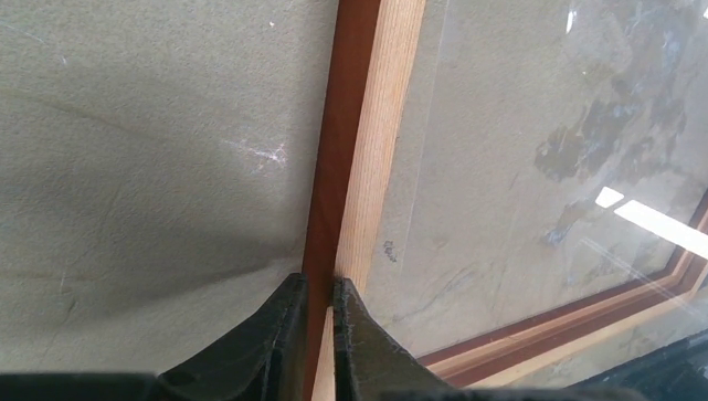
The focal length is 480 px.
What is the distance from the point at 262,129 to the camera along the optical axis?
13.2 centimetres

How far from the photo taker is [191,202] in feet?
0.429

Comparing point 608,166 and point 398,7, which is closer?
point 398,7

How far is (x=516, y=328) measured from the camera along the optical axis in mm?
266

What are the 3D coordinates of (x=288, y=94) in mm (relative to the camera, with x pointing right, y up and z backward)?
(-18, 29, -132)

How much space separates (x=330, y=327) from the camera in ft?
0.526

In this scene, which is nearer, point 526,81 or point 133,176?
point 133,176

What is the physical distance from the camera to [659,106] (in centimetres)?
24.4

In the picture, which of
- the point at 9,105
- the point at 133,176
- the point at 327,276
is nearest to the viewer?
the point at 9,105

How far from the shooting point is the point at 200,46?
0.114 m

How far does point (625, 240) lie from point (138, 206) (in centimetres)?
28.5

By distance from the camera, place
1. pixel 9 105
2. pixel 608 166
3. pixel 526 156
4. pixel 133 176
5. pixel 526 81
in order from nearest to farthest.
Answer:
pixel 9 105, pixel 133 176, pixel 526 81, pixel 526 156, pixel 608 166

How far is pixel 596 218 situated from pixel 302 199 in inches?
7.39

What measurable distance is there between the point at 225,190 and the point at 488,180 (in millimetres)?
111

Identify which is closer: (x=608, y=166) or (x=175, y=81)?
(x=175, y=81)

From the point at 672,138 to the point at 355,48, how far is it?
0.742 ft

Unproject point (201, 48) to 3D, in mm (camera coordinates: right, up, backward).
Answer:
(-37, 37, -114)

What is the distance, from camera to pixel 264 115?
0.131 m

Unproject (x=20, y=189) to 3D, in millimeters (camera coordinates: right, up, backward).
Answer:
(-77, 3, -107)

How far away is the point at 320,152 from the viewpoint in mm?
144

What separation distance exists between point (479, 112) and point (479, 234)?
59mm

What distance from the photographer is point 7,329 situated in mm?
119

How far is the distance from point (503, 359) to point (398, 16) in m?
0.210
